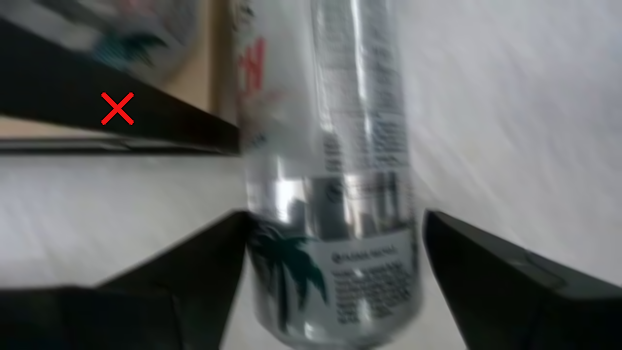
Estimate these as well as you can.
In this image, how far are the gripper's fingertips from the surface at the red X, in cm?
7.6 centimeters

